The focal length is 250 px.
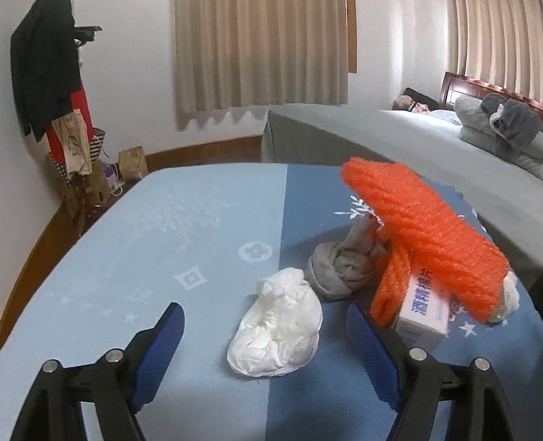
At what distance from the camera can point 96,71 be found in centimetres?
127.2

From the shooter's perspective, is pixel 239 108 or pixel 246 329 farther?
pixel 239 108

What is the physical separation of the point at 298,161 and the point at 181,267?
1.198 meters

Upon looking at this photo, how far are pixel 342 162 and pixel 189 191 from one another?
0.776 metres

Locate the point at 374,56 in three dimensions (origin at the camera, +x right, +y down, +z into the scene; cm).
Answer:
(109.9, -177.1, 205.6)

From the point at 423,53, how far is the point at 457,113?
1.612 meters

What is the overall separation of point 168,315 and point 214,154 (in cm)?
206.5

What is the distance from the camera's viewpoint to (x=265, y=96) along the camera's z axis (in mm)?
1873

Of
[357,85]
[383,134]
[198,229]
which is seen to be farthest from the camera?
[357,85]

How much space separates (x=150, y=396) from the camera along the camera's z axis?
0.060m

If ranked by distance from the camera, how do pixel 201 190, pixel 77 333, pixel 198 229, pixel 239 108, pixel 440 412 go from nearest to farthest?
pixel 440 412 → pixel 77 333 → pixel 198 229 → pixel 201 190 → pixel 239 108

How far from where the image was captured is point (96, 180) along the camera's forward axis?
1.294 metres

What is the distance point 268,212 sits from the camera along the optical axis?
1.002 ft

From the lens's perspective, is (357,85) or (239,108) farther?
(357,85)

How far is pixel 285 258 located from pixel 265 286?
81 mm

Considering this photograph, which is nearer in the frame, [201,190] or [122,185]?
[201,190]

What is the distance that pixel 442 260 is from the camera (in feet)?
0.391

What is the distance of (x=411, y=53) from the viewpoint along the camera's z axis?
213.8 cm

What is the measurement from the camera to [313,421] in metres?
0.109

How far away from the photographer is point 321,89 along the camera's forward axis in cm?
198.9

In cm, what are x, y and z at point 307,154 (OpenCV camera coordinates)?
(18.4, -34.1, 124.0)

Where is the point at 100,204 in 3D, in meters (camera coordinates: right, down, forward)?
(-1.084, -0.122, 1.312)

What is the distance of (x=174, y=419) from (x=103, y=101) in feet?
6.861
